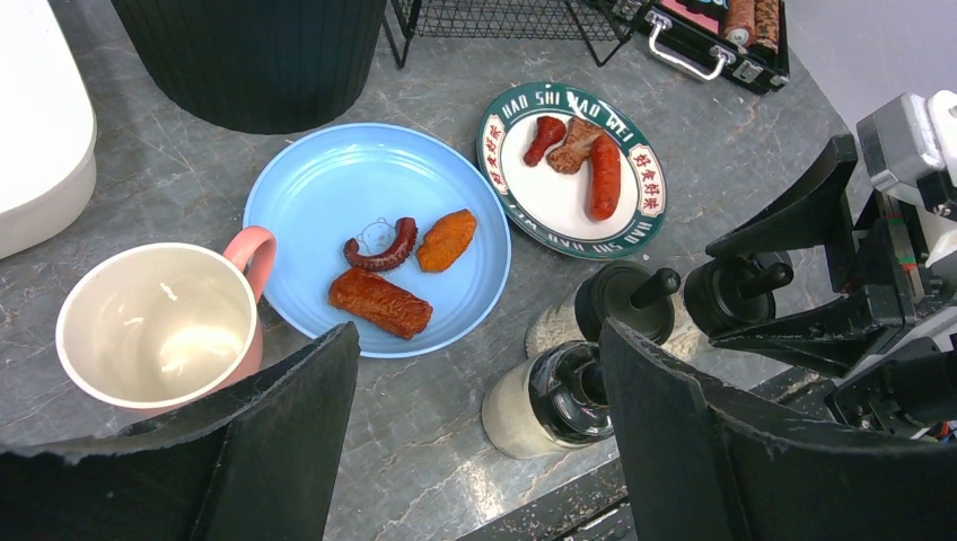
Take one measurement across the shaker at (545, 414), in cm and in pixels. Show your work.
Actual span ~ 5.9 cm
Endpoints: (535, 357), (552, 452)
Apparent span = sqrt((552 - 535)**2 + (452 - 357)**2) = 97 px
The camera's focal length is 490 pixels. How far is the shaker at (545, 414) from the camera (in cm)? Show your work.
Distance = focal length * actual span / apparent span = 490 * 5.9 / 97 = 29.8 cm
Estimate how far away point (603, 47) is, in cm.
59.0
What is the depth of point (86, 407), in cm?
29.0
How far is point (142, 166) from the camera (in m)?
0.358
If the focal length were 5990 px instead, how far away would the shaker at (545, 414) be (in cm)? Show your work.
Distance = focal length * actual span / apparent span = 5990 * 5.9 / 97 = 364.3 cm
